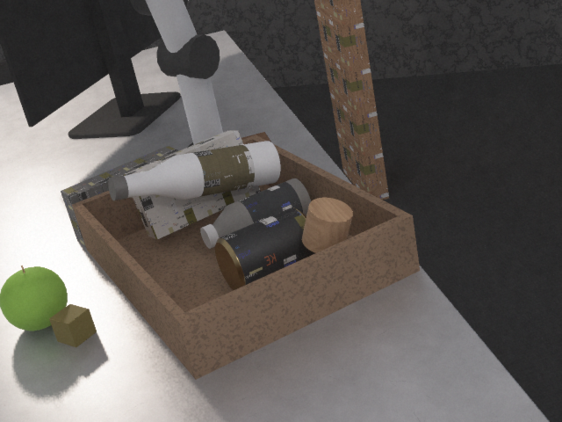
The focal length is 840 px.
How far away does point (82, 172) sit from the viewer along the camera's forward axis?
4.968 ft

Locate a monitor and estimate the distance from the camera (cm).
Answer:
[78, 57], 159.5 cm

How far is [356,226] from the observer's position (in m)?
1.091

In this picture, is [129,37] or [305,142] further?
[129,37]

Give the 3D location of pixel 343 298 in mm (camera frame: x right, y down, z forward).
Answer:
(72, 100, 967)

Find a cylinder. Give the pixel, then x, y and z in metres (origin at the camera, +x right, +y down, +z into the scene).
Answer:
(326, 223), at (0.052, 0.015, 0.964)

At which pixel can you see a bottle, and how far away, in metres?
(257, 209), 1.121 metres

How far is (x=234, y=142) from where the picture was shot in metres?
1.195

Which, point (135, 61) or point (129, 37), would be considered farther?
point (135, 61)

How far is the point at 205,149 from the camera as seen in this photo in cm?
117.8

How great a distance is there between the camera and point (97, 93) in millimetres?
1950

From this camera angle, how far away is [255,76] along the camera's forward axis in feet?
6.035

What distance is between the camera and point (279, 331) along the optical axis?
937 mm

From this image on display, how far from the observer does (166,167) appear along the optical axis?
1105 millimetres

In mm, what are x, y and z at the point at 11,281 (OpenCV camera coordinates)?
(-327, 86, 1026)

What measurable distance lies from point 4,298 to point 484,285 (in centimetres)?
184.2

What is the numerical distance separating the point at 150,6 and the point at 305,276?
1.854 feet

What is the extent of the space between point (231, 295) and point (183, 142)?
0.703 metres

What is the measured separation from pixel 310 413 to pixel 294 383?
0.170 ft

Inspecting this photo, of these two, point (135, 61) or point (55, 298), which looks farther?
point (135, 61)
